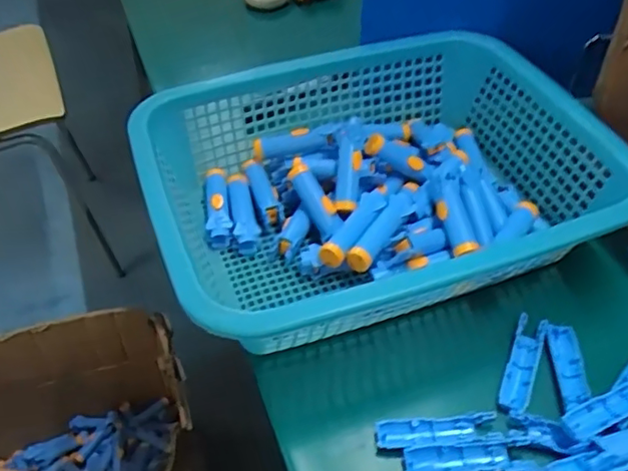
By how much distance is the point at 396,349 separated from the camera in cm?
43.8

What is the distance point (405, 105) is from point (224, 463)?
40.92 inches

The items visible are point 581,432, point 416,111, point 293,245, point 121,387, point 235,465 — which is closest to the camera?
point 581,432

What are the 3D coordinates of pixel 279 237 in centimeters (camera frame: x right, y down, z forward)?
(-2.8, 0.1, 48.0)

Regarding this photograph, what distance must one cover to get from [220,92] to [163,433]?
729mm

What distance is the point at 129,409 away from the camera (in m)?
1.03

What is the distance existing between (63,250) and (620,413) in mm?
1337

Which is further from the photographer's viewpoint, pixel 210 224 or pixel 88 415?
pixel 88 415

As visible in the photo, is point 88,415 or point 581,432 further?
point 88,415

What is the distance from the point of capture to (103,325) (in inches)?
34.91

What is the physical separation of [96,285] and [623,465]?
125.9cm

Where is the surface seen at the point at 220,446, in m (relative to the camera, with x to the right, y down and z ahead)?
(-0.215, 0.486, 1.359)

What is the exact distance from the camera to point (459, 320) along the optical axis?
45.6 cm

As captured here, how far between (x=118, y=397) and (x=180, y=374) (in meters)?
0.28

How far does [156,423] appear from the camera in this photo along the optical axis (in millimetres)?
1046

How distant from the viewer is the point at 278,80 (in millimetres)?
528

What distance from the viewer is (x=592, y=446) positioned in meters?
0.37

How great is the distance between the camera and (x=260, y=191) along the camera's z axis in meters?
0.52

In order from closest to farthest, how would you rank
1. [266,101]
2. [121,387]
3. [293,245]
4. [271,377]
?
[271,377]
[293,245]
[266,101]
[121,387]

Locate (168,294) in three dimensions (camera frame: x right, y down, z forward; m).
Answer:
(-0.336, 0.135, 1.358)

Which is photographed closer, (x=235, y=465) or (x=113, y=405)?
(x=113, y=405)

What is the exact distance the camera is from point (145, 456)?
101.7 cm

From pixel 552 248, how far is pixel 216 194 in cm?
26.9
